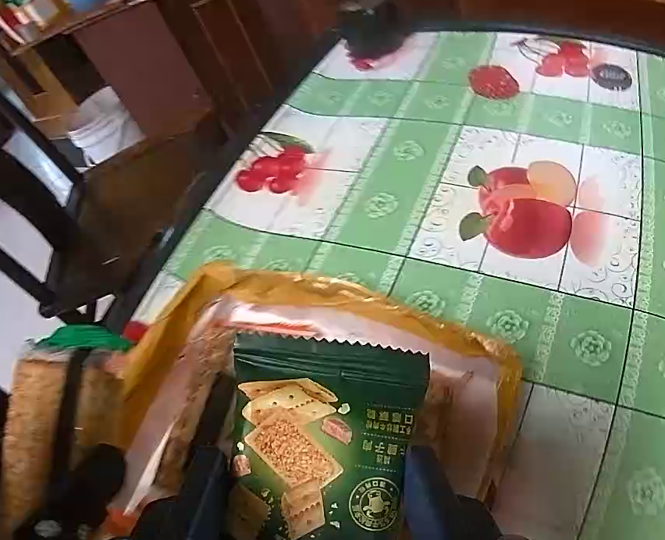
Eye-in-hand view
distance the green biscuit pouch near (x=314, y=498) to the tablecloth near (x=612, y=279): 22.2 centimetres
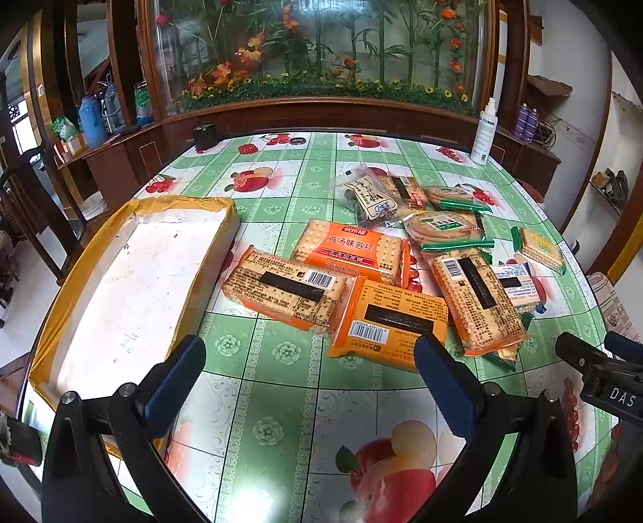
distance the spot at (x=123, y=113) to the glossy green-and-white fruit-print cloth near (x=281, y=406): 166.7 centimetres
